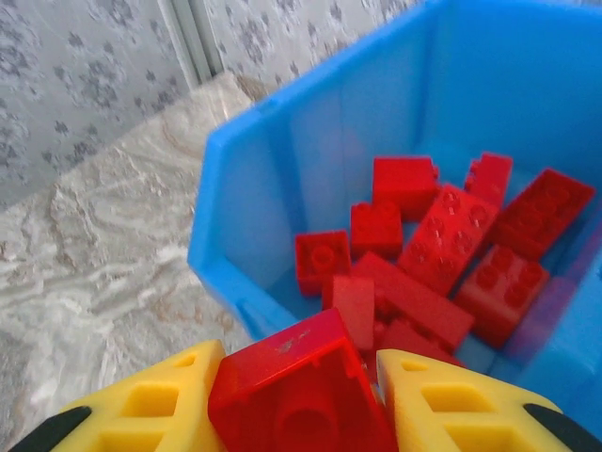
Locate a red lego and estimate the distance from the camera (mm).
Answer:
(301, 396), 71 mm

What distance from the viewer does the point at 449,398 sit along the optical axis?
0.234 ft

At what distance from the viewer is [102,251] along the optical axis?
273 millimetres

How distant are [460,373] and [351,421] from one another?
2.4 centimetres

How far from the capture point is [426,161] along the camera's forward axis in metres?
0.24

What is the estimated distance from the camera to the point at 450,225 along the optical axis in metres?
0.20

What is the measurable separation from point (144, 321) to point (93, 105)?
282 millimetres

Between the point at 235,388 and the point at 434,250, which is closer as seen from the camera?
the point at 235,388

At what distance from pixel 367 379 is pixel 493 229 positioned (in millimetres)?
178

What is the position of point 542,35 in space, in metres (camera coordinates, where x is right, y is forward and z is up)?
(0.140, 0.212, 0.111)

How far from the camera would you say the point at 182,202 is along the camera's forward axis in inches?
11.72

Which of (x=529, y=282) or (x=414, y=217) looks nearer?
(x=529, y=282)

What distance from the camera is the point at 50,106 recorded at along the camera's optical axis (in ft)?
1.19

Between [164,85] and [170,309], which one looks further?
[164,85]

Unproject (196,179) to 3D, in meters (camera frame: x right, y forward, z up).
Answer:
(-0.091, 0.315, 0.040)

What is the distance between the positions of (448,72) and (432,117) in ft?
0.12

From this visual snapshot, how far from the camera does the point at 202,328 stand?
0.22 m

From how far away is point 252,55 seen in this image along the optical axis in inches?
16.38
